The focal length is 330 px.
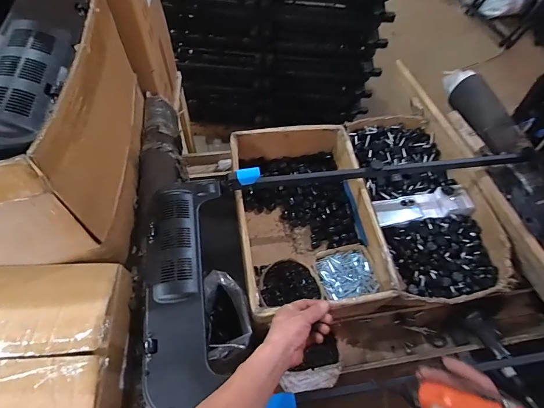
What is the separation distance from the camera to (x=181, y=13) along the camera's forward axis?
160.4cm

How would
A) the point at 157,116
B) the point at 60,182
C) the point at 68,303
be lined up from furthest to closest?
the point at 157,116
the point at 68,303
the point at 60,182

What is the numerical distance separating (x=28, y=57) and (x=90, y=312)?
43.9 centimetres

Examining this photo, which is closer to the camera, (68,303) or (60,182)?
(60,182)

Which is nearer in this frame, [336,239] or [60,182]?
[60,182]

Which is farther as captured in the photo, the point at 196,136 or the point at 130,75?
the point at 196,136

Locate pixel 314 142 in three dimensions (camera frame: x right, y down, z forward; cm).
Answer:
(13.3, -19.2, 103.0)

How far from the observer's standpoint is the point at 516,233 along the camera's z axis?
2.767ft

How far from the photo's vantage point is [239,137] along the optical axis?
3.183ft

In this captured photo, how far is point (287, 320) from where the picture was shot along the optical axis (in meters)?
0.575

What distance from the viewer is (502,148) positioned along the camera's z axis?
99.1 centimetres

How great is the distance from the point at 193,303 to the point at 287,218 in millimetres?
436

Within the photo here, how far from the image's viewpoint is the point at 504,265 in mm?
846

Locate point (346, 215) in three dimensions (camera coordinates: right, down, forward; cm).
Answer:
(22.0, 3.3, 96.9)

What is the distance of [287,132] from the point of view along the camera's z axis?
3.239 ft

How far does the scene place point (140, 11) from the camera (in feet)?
2.784

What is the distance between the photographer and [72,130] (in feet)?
1.733

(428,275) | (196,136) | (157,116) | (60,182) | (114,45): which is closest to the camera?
(60,182)

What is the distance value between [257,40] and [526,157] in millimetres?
1160

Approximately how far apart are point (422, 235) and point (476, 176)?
23.1 cm

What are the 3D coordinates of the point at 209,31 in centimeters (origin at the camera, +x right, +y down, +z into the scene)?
(-31.4, -86.3, 164.6)

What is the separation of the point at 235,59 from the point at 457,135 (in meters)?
1.162

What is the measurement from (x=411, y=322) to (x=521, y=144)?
60.4 centimetres
